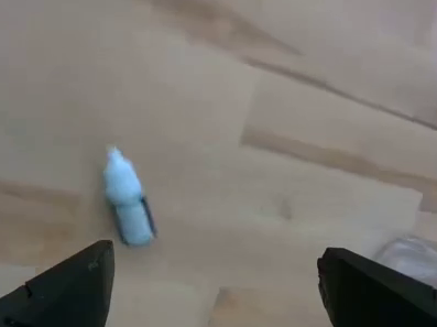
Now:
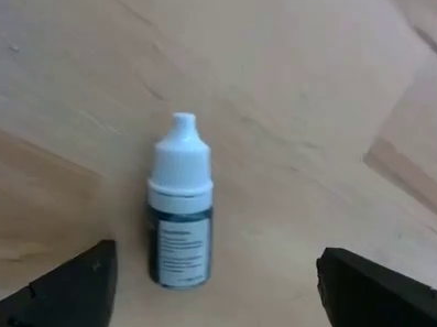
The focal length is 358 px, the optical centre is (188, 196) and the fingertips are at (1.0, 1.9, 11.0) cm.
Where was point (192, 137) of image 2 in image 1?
[119, 162]
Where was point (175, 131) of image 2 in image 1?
[110, 162]
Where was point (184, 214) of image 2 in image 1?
[128, 203]
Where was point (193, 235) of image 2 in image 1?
[137, 213]
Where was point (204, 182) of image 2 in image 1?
[133, 183]
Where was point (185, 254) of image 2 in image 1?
[136, 224]
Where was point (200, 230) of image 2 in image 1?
[140, 209]
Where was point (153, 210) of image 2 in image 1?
[108, 204]
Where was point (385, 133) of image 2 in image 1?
[250, 123]
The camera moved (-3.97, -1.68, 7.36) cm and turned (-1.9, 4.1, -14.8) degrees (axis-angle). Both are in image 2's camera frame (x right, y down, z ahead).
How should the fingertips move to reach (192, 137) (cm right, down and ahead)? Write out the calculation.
In image 1: (119, 162)
Lens distortion: small
With the camera's turn undone = (119, 162) rotated by (1.9, -4.1, 14.8) degrees = (105, 129)
Disparity in x = 105 - 192 = -87 px
Pixels from centre = 105 - 188 = -83 px
Depth = (focal length · move right - pixels from centre · move ahead) / disparity = (358 · (-3.97) - (-83) · 7.36) / (-87) = (-1421.26 - (-610.88)) / (-87) = -810.38 / (-87) = 9.3 cm
Right of the camera = (x - centre x) · depth / focal length = (192 - 188) · 9.3 / 358 = 0.1 cm
Down from the camera = (y - centre y) · depth / focal length = (137 - 196) · 9.3 / 358 = -1.5 cm
From the fingertips = (right, down, depth) - fingertips = (0.1, -1.5, 9.3) - (1.0, 1.9, 11.0) = (-0.9, -3.4, -1.7) cm
Between the fingers? no
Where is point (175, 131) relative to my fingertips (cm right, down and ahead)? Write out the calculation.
In image 1: (110, 162)
Lens distortion: small
With the camera's turn undone = (110, 162) rotated by (1.9, -4.1, 14.8) degrees = (96, 127)
Disparity in x = 96 - 175 = -79 px
Pixels from centre = 96 - 188 = -92 px
Depth = (focal length · move right - pixels from centre · move ahead) / disparity = (358 · (-3.97) - (-92) · 7.36) / (-79) = (-1421.26 - (-677.12)) / (-79) = -744.14 / (-79) = 9.4 cm
Right of the camera = (x - centre x) · depth / focal length = (175 - 188) · 9.4 / 358 = -0.3 cm
Down from the camera = (y - centre y) · depth / focal length = (131 - 196) · 9.4 / 358 = -1.7 cm
From the fingertips = (right, down, depth) - fingertips = (-0.3, -1.7, 9.4) - (1.0, 1.9, 11.0) = (-1.3, -3.6, -1.6) cm
Between the fingers? no
